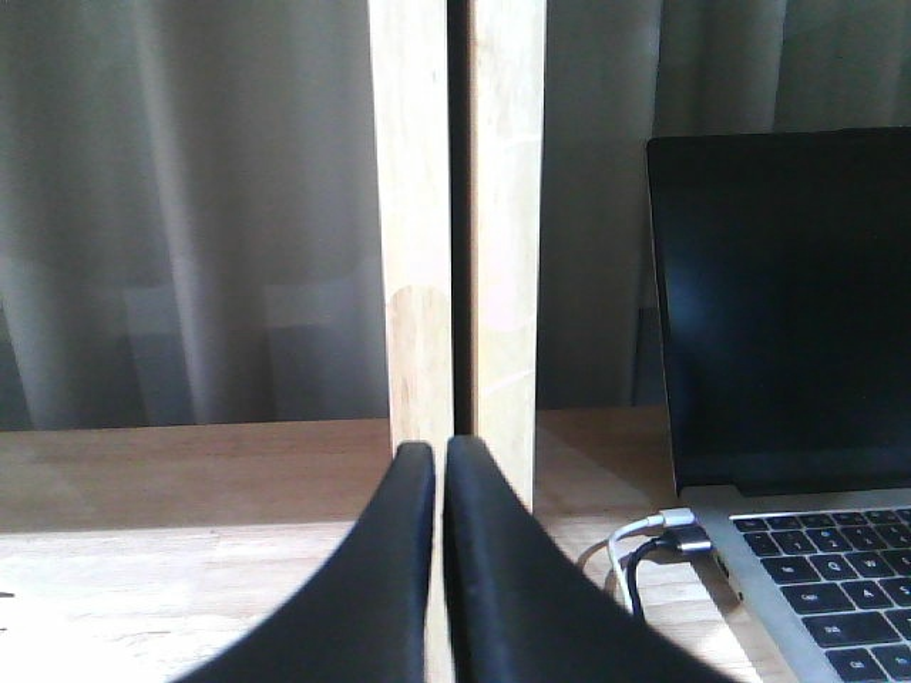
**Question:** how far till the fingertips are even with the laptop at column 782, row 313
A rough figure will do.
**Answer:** 29 centimetres.

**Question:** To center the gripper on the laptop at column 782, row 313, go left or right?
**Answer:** Right.

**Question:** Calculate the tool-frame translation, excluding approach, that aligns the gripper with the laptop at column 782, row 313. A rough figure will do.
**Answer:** 21 centimetres right; 9 centimetres down.

